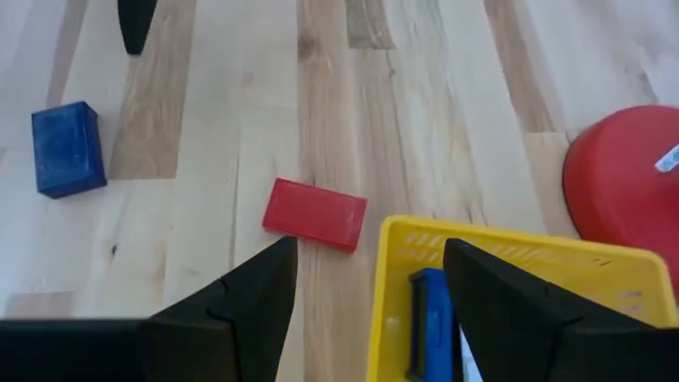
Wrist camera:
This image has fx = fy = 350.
> Is the blue block seen at 67,146 the wrong answer to 'which is more to the right in this image, the blue block seen at 67,146 or the red block seen at 312,212?'
yes
> To approach the blue block seen at 67,146 from the side facing the red block seen at 312,212, do I come in from the right or left, in the camera view?
right
> After turning the picture upside down, would the blue block seen at 67,146 end up nearer the bottom edge than the red block seen at 312,212?
yes
